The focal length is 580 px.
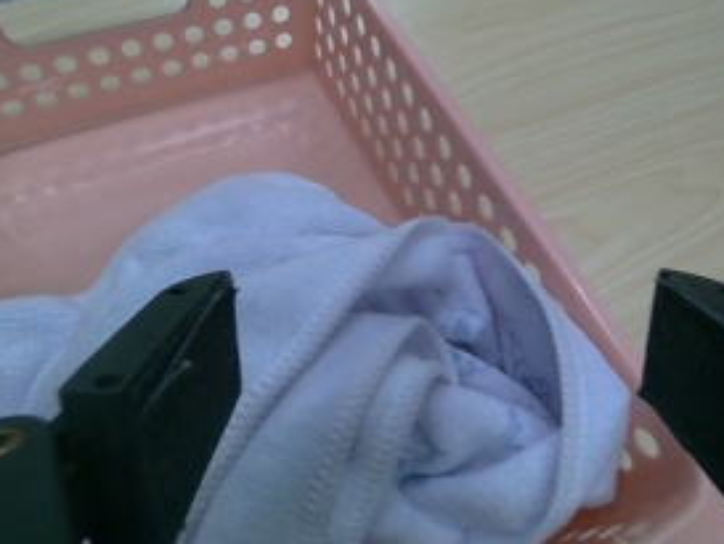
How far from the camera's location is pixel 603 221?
288mm

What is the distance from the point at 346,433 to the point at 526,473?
5.0cm

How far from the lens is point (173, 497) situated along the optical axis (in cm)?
7.2

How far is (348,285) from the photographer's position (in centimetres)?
14.6

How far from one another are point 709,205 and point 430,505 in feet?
0.786

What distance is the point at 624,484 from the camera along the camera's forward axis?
0.559 feet

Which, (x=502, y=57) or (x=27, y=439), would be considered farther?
(x=502, y=57)

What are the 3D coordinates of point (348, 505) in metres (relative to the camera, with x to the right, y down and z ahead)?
(-0.003, 0.057, 0.141)

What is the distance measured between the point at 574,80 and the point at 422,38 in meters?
0.096

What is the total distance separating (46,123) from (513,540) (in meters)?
0.281

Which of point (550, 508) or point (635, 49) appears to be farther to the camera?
point (635, 49)

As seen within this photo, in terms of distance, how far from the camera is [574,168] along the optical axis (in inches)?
12.01

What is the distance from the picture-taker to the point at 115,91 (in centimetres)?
29.3

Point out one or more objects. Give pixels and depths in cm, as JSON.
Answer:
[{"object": "crumpled white terry towel", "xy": [383, 399], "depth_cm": 14.0}]

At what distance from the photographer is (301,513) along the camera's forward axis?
0.448 feet

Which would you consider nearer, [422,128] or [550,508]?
[550,508]

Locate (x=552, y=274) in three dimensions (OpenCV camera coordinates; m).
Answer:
(0.059, 0.001, 0.175)

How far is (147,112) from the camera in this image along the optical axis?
30.8 cm
